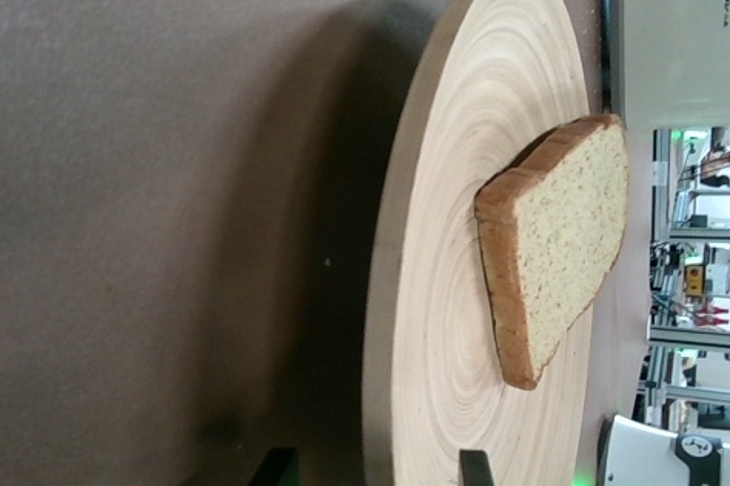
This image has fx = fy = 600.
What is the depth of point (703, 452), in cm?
78.6
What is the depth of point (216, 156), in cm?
15.0
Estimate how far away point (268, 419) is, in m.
0.175
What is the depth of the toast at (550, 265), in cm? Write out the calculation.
Actual span ≈ 12.5 cm
Edges: (550, 129), (550, 360)
Span in the image = 360 - 129 = 231 px
Distance from the camera = focal length × actual span / span in the image = 600 × 12.5 / 231 = 32.5 cm
